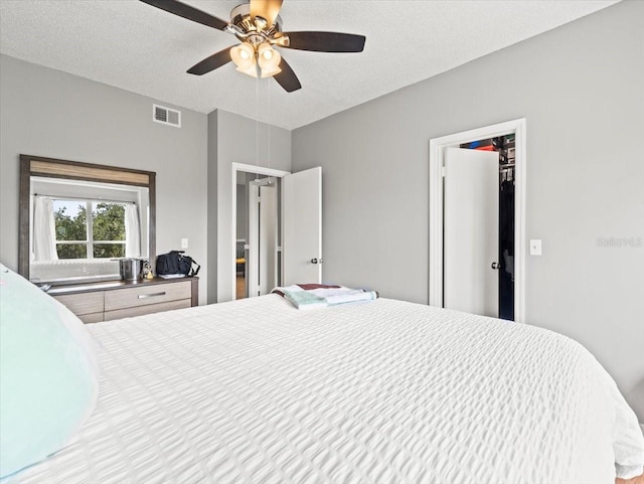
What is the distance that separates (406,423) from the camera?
689mm

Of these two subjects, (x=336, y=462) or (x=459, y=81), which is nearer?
(x=336, y=462)

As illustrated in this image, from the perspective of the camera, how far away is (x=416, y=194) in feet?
9.30

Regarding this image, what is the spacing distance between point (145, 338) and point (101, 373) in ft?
1.13

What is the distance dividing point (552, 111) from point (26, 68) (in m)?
4.04

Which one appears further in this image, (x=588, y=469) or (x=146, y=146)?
(x=146, y=146)

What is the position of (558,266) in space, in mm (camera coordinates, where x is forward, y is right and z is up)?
(2066, 1618, -165)

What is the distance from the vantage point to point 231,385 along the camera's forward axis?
85 cm

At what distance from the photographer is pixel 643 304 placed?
5.85ft

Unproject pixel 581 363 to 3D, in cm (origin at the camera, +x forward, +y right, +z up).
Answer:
(107, 92, -43)

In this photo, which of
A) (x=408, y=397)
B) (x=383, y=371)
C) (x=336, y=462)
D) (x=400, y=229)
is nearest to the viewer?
(x=336, y=462)

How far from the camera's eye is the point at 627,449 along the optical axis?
43.5 inches

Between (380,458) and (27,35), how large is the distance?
3278 mm

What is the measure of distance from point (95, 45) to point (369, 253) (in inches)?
113

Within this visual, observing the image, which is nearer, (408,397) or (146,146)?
(408,397)

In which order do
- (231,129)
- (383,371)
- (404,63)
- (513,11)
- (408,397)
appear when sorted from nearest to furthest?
1. (408,397)
2. (383,371)
3. (513,11)
4. (404,63)
5. (231,129)

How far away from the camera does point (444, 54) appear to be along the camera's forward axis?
236cm

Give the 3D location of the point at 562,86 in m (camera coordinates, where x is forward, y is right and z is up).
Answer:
(2.05, 1.63, 1.06)

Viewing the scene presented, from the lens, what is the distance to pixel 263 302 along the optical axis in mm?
1896

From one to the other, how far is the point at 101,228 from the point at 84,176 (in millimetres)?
493

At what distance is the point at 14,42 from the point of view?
7.28 ft

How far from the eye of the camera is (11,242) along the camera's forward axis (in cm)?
242

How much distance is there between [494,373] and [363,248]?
235 centimetres
